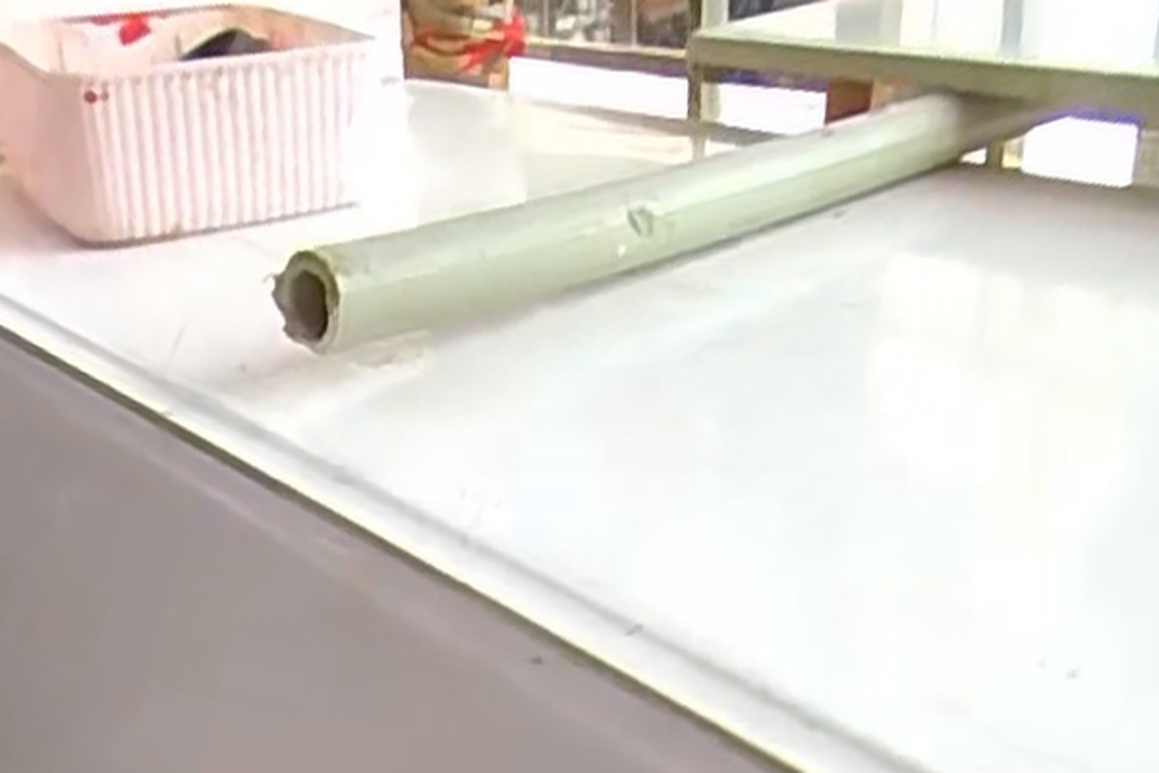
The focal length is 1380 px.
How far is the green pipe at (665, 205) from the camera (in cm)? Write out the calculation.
Edges: (278, 311), (1062, 113)
Real size ≈ 18.9 cm
Size in the image = √((1062 - 278)² + (311 - 113)²) = 809 px
Distance from the camera = focal length × real size / size in the image = 1380 × 18.9 / 809 = 32.2 cm
